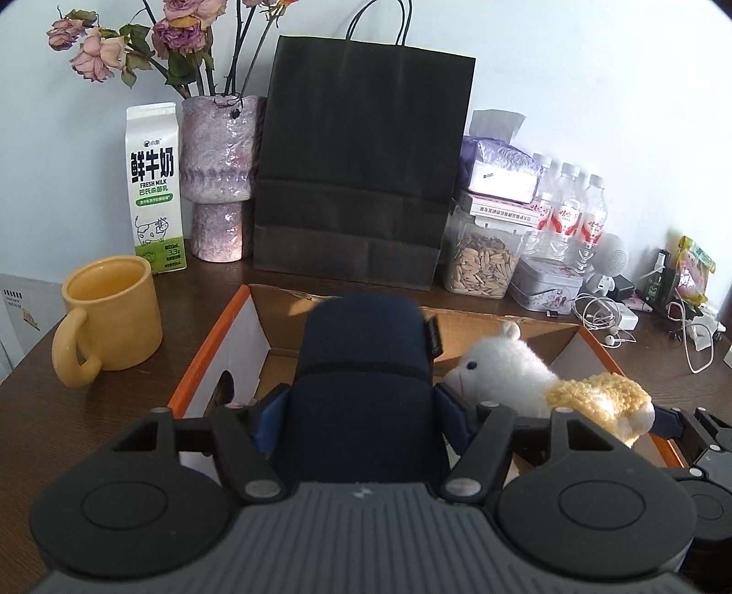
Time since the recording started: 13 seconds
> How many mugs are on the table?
Just one
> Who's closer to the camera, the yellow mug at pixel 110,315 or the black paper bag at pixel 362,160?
The yellow mug.
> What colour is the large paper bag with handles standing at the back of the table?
The large paper bag is black.
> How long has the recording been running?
The recording has been running for 13 seconds.
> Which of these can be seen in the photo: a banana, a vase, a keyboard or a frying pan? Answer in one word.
Vase
